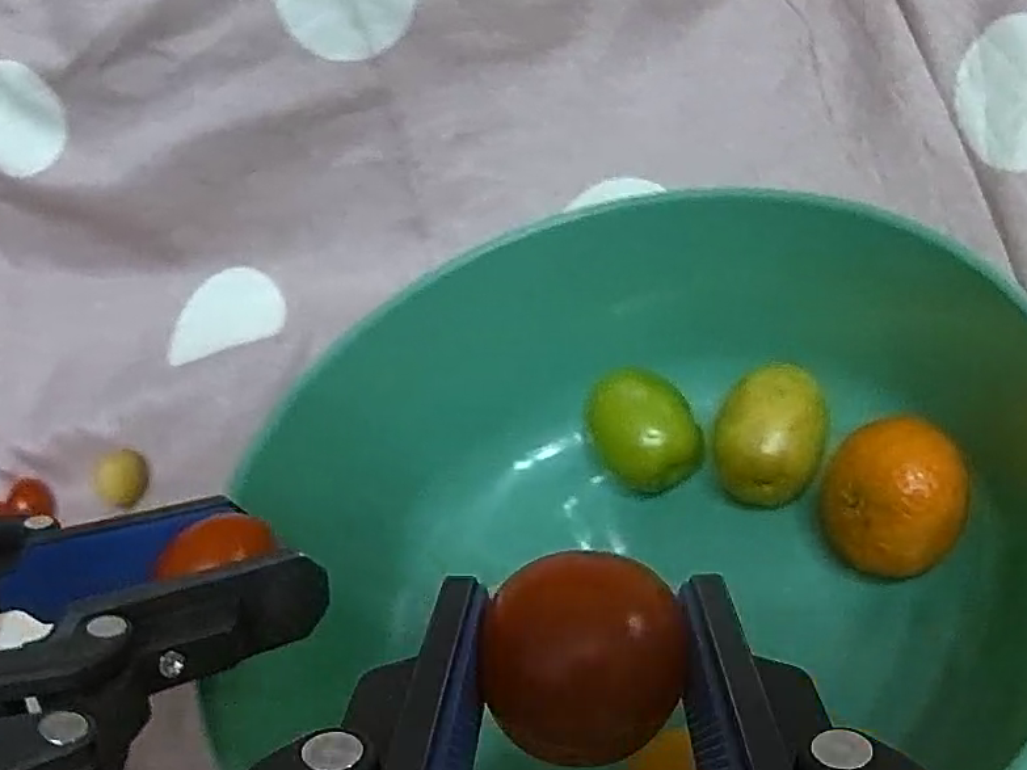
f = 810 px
To get the red tomato @ x=213, y=545 more centred, should the arm rotate the camera a bit right?
=> no
If this photo were mirrored horizontally, would the yellow-green fruit @ x=767, y=434 appear to the left or right of the red tomato @ x=213, y=545?
=> left
With +z pointing forward from the camera, does the red tomato @ x=213, y=545 have the greater z coordinate compared with the green fruit @ x=643, y=430?
=> no
